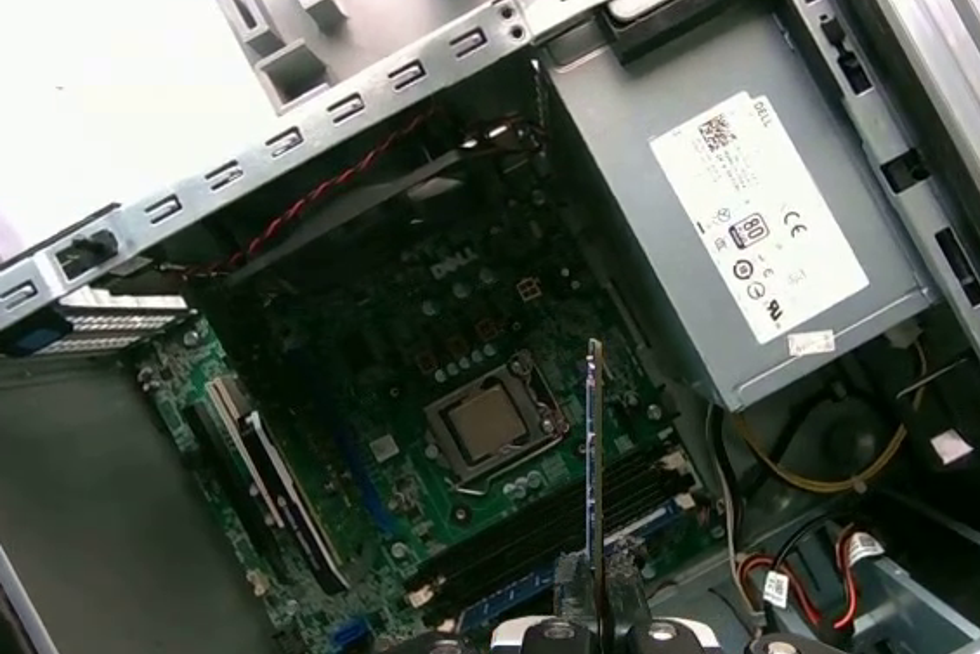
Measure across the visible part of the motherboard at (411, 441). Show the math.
True span ≈ 24.4 cm
Opposite edges: (221, 525), (633, 345)
Apparent span = √((633 − 221)² + (525 − 345)²) = 450 px
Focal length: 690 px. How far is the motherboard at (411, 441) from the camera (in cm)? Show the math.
Depth = focal length × true span ÷ apparent span = 690 × 24.4 ÷ 450 = 37.4 cm
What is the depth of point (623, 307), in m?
0.373
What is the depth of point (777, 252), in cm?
23.0
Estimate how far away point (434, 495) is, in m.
0.371
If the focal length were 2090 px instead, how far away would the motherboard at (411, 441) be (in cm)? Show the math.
Depth = focal length × true span ÷ apparent span = 2090 × 24.4 ÷ 450 = 113.3 cm
